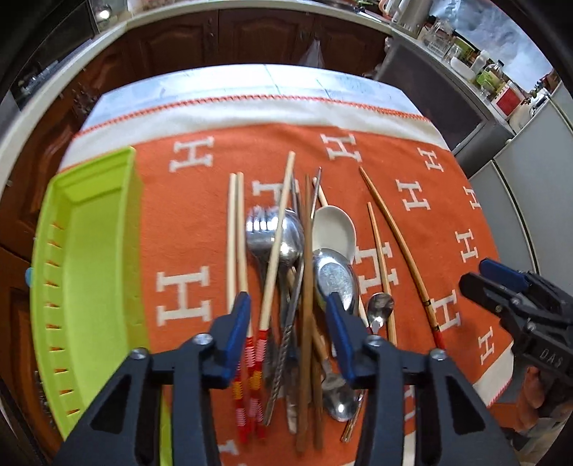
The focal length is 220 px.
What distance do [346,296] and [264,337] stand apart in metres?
0.065

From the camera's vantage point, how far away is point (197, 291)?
16.4 centimetres

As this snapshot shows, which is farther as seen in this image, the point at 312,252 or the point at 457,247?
the point at 457,247

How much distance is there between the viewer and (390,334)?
170 mm

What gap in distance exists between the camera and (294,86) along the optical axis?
29.6 cm

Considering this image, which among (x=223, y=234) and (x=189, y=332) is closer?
(x=189, y=332)

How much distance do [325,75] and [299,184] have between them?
302mm

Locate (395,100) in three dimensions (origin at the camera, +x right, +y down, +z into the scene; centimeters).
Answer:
(23.3, -29.9, 34.9)

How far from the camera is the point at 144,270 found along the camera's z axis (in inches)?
6.31

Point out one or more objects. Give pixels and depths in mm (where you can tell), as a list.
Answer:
- orange cloth (201, 201): 192 mm
- fork (260, 229): 175 mm
- white ceramic spoon (333, 229): 182 mm
- lime green tray (93, 251)

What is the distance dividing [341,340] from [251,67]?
1.433ft

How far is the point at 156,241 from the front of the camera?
17.1 cm

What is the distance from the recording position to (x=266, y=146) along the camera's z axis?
0.226 metres

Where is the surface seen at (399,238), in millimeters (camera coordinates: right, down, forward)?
(119, -5, 207)

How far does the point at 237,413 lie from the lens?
0.130 m

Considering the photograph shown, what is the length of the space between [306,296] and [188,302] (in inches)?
3.63

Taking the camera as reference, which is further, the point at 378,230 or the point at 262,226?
the point at 378,230

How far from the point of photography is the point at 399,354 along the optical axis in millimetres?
66
